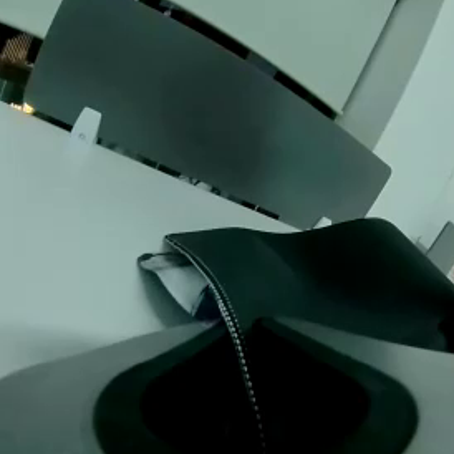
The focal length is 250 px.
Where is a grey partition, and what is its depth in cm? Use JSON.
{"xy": [204, 120], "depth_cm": 42.3}
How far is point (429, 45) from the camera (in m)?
0.566
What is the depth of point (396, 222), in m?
0.801
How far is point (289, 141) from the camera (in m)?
0.479
